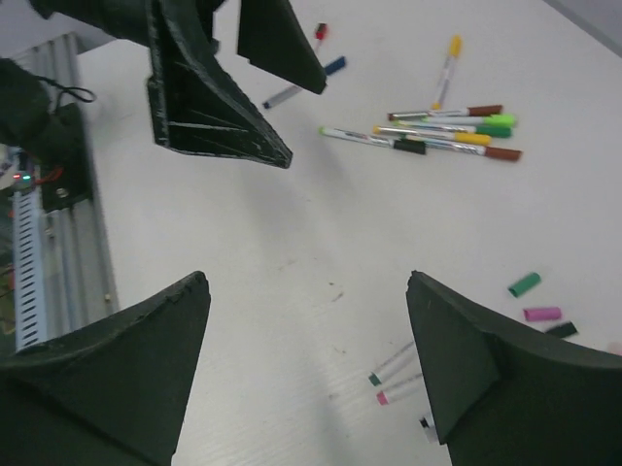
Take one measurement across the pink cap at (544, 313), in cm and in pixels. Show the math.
Actual size ≈ 3.3 cm
Endpoints: (525, 315), (561, 313)
Apparent size = √((561 - 525)² + (315 - 313)²) = 36 px
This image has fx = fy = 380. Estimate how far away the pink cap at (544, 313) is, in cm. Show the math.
Distance = focal length × actual size / apparent size = 380 × 3.3 / 36 = 34.8 cm
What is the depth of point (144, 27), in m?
0.224
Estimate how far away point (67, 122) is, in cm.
58.0
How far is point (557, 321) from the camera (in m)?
0.357
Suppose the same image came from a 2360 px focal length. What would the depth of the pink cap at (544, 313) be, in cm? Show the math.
Distance = focal length × actual size / apparent size = 2360 × 3.3 / 36 = 216.3 cm
